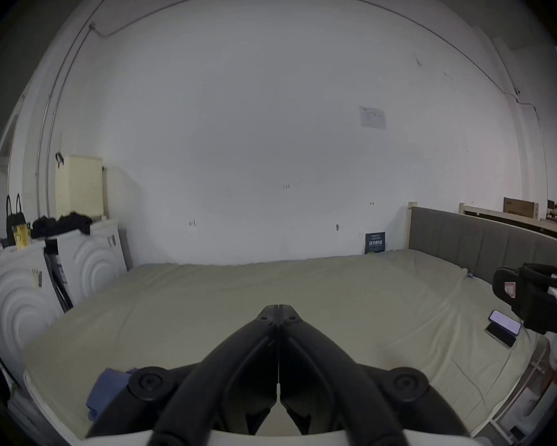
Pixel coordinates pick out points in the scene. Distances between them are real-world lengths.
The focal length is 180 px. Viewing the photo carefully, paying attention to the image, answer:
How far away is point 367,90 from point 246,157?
3.478 feet

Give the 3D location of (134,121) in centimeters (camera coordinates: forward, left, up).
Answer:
(100.1, 111.9, 79.8)

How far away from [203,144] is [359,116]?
1098mm

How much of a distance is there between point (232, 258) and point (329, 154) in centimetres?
94.7

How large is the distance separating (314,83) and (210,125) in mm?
776

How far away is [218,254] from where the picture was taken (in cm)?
119.2

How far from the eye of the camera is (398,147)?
113.7 cm

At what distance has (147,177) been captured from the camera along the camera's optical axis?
1.08 m

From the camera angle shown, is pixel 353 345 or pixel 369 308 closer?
pixel 353 345

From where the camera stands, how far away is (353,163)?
1144 millimetres

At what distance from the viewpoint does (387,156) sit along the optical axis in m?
1.15

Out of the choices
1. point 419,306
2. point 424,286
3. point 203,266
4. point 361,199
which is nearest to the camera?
point 419,306

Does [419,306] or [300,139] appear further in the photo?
[300,139]

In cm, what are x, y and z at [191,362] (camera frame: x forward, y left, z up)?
(36.8, 23.8, -37.8)

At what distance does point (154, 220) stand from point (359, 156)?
4.955 feet

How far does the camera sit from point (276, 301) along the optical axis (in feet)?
2.25

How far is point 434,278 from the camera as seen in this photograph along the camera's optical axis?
0.65m

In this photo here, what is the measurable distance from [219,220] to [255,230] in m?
0.25

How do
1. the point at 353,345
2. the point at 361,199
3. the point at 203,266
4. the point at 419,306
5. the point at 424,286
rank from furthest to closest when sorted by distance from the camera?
the point at 361,199
the point at 203,266
the point at 424,286
the point at 419,306
the point at 353,345

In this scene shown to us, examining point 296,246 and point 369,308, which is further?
point 296,246

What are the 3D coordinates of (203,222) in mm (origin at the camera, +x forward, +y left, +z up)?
(1155, 498, 7)

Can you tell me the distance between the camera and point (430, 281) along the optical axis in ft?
2.11

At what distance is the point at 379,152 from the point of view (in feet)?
3.73
